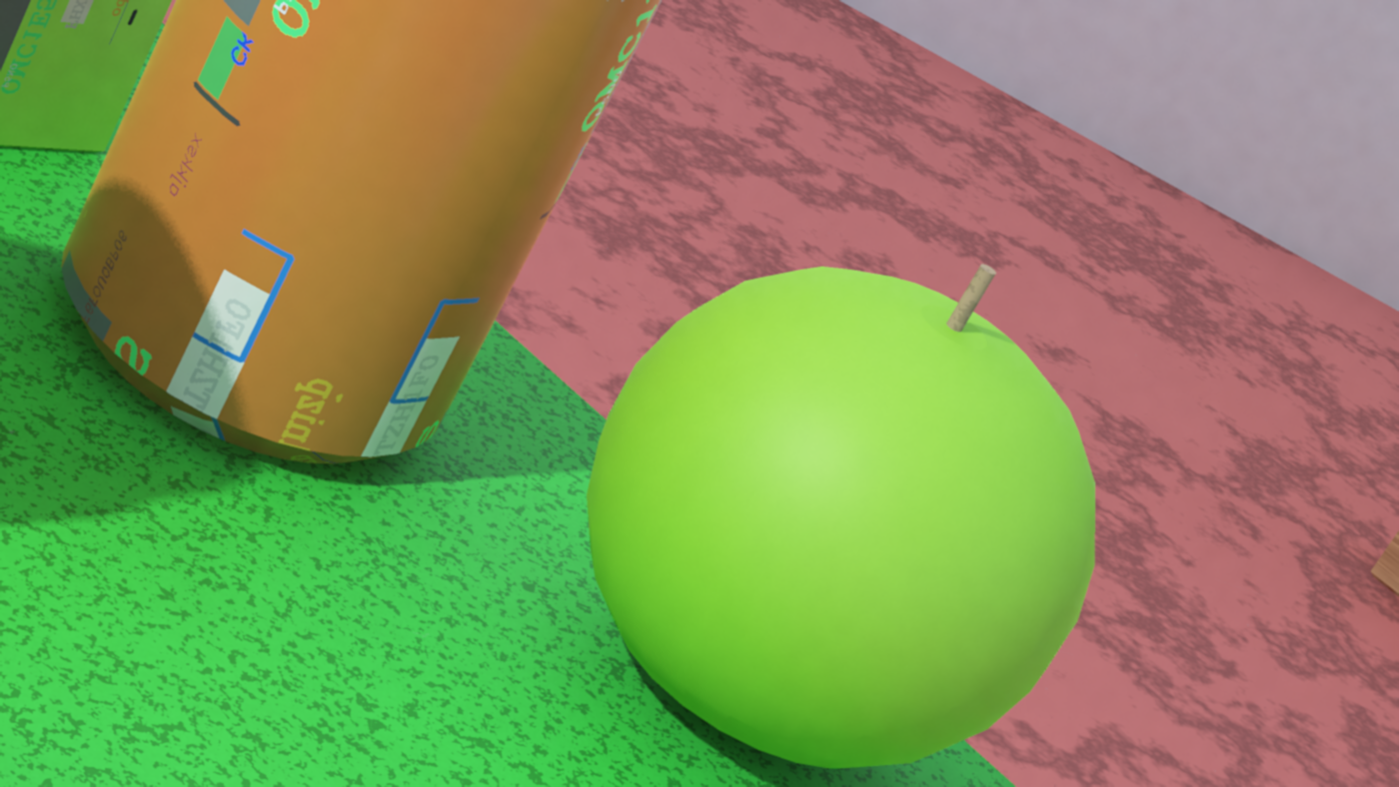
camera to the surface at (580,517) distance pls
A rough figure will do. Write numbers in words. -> fifty-one centimetres
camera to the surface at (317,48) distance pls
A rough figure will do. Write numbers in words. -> forty-four centimetres
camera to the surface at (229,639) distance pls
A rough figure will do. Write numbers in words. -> forty-three centimetres
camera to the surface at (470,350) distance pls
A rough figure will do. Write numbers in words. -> forty-eight centimetres
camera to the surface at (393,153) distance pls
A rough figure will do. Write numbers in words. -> forty-five centimetres
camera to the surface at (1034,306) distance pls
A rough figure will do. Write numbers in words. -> two hundred ninety-eight centimetres
